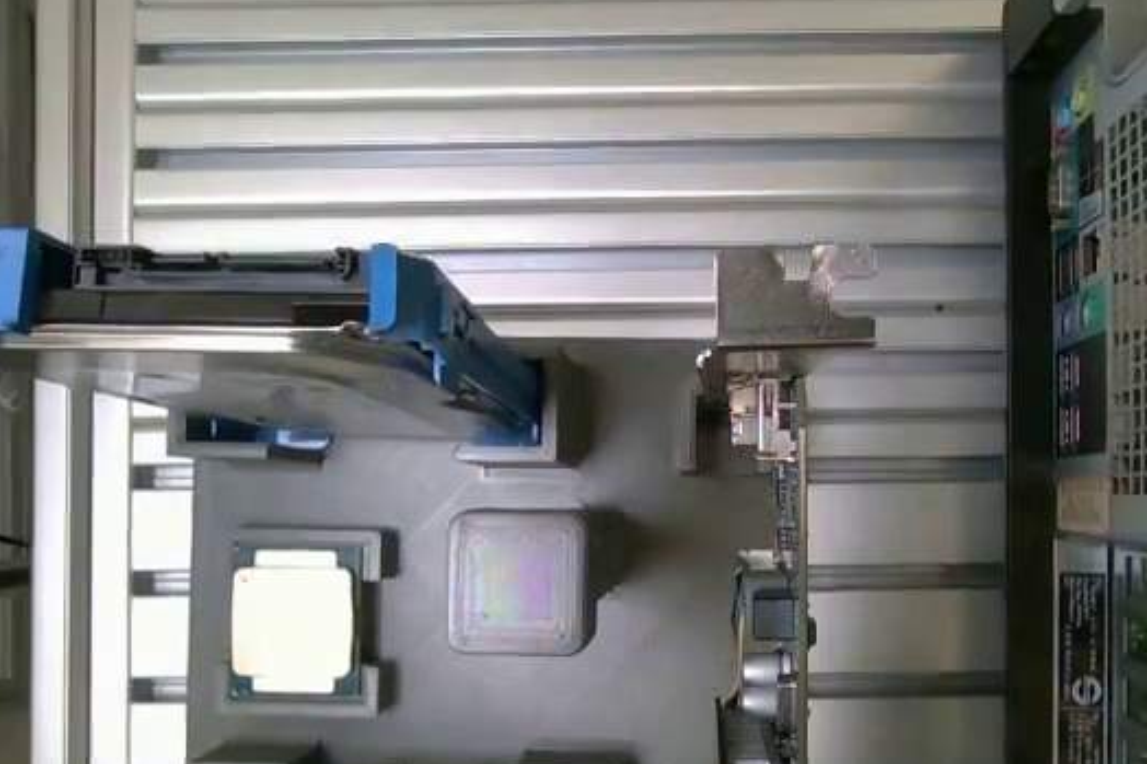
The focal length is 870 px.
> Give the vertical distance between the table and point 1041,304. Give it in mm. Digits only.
22
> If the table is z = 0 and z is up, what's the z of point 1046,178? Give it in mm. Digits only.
23
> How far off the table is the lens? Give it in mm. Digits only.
319
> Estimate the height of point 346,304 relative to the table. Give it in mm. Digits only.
158
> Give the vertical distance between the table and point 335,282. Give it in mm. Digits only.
158
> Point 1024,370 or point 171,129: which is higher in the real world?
point 1024,370
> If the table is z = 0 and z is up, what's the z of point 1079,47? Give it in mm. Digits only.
45
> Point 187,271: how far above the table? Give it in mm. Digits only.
158
